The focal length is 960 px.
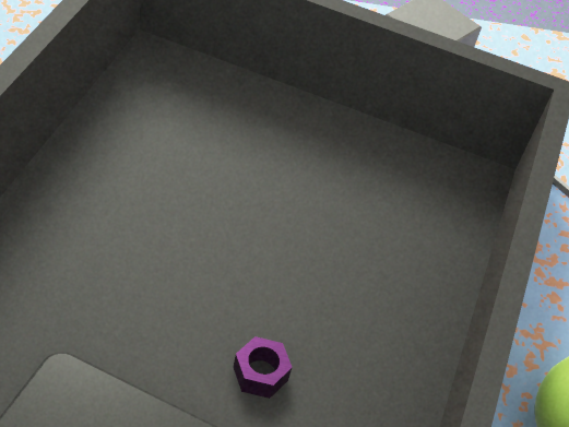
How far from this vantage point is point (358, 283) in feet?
1.809

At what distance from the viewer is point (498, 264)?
0.513 metres

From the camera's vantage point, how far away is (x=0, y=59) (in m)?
0.630

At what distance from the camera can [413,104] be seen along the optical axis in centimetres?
62.4

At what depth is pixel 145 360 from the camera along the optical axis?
499 millimetres

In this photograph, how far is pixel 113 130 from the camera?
600 mm

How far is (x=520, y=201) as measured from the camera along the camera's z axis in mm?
524

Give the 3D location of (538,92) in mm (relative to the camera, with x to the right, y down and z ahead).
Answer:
(155, -74, 582)

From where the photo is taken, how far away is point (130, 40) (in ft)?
2.155

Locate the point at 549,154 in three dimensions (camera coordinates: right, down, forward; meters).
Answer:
(0.150, -0.033, 0.539)
